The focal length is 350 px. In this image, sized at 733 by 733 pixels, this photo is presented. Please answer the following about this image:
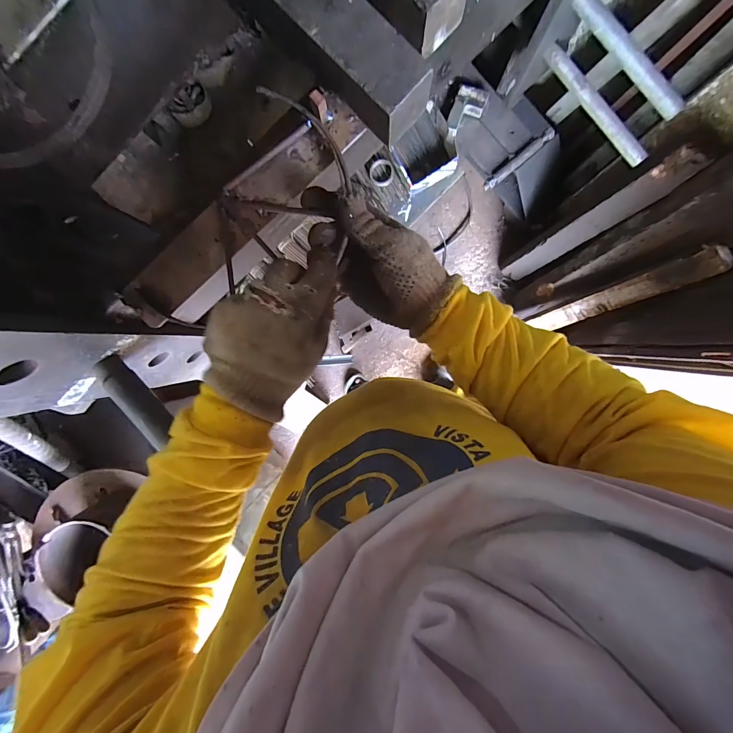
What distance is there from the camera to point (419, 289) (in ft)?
0.993

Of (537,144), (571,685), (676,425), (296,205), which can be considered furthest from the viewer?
(537,144)

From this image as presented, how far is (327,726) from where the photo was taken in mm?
127

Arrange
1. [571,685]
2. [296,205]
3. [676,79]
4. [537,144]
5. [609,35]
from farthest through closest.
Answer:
[537,144]
[676,79]
[609,35]
[296,205]
[571,685]

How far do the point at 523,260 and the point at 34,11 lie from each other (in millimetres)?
1123

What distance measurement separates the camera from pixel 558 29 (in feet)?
1.841

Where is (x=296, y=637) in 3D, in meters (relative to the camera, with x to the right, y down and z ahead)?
(-0.028, 0.110, 0.141)

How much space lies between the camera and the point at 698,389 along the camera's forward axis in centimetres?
106.1

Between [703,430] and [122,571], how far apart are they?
0.429 metres

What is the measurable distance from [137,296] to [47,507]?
37.9 centimetres

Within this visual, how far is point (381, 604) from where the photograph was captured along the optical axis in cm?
16.4

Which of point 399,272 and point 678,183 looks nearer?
point 399,272

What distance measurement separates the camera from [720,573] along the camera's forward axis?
12.2 centimetres

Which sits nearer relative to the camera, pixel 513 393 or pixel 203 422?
pixel 203 422

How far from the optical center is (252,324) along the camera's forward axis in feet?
0.828

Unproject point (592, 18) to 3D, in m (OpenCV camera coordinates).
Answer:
(0.329, -0.505, 0.502)

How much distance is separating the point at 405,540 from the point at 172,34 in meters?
0.620

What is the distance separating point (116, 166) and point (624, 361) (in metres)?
1.742

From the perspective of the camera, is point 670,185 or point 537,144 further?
point 537,144

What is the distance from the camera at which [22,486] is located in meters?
0.525

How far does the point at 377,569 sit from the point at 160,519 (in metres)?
0.188

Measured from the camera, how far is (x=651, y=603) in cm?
11.8

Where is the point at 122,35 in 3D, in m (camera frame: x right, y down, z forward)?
(-0.268, -0.364, 0.379)
